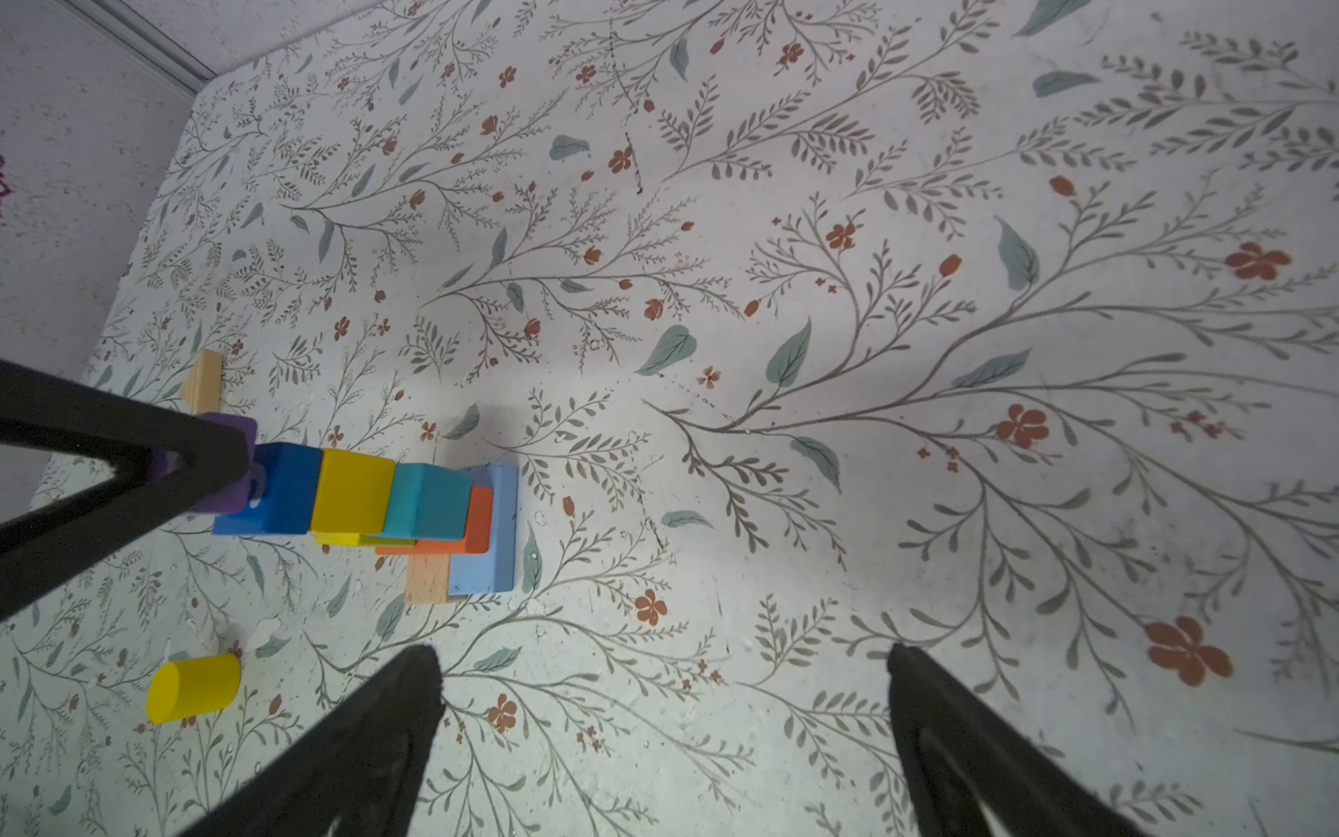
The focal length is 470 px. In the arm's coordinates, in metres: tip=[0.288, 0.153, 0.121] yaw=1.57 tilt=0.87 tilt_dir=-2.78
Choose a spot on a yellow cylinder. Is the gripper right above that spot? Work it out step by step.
Yellow cylinder: pixel (192, 687)
Spot straight below the gripper: (765, 625)
Offset right in the picture ≈ -0.328 m
Offset up in the picture ≈ -0.037 m
Picture right, in the arm's axes = (cos(yaw), sin(yaw)) = (cos(1.57), sin(1.57)) = (0.001, 1.000)
Picture up, in the arm's axes = (-sin(yaw), cos(yaw)) = (-1.000, 0.001)
Move = offset right · picture right + offset up · picture up = -0.328 · (0.001, 1.000) + (-0.037) · (-1.000, 0.001) = (0.037, -0.328) m
New position = tip + move = (0.288, 0.153) + (0.037, -0.328) = (0.325, -0.175) m
Distance to move = √(0.037² + (-0.328)²) = 0.330 m
Lined up (within 0.02 m)? 0.330 ≥ 0.02, so no
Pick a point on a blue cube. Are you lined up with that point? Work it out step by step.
Blue cube: pixel (281, 515)
Spot straight below the gripper: (765, 625)
Offset right in the picture ≈ -0.145 m
Offset up in the picture ≈ 0.038 m
Picture right, in the arm's axes = (cos(yaw), sin(yaw)) = (cos(1.57), sin(1.57)) = (0.001, 1.000)
Picture up, in the arm's axes = (-sin(yaw), cos(yaw)) = (-1.000, 0.001)
Move = offset right · picture right + offset up · picture up = -0.145 · (0.001, 1.000) + 0.038 · (-1.000, 0.001) = (-0.038, -0.145) m
New position = tip + move = (0.288, 0.153) + (-0.038, -0.145) = (0.250, 0.008) m
Distance to move = √((-0.038)² + (-0.145)²) = 0.150 m
Lined up (within 0.02 m)? 0.150 ≥ 0.02, so no
